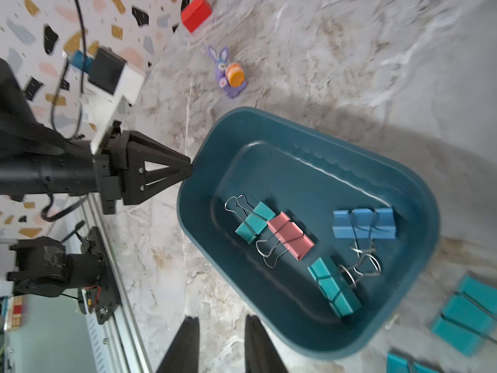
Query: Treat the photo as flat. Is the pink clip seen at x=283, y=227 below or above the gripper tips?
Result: In the photo, the pink clip seen at x=283, y=227 is above the gripper tips.
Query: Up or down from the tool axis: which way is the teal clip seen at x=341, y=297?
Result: You'd move down.
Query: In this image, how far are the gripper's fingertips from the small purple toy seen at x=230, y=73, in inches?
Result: approx 13 in
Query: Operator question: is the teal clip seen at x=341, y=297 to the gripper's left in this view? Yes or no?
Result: no
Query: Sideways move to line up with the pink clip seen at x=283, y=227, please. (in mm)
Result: 70 mm to the right, more or less.
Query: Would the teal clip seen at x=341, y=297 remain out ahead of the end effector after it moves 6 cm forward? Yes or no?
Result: yes
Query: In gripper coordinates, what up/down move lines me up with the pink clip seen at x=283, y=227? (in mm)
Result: Move 56 mm down.
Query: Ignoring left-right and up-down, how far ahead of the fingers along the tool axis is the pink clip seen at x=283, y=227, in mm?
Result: About 158 mm.
